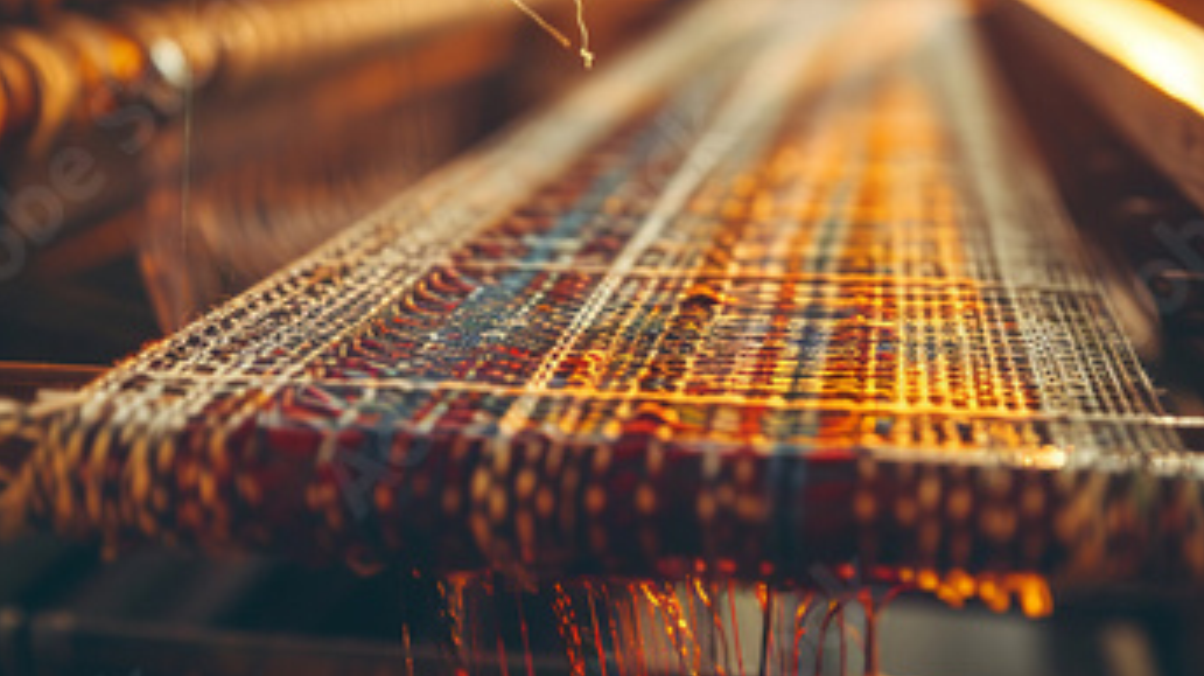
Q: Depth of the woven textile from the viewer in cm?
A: 81.8
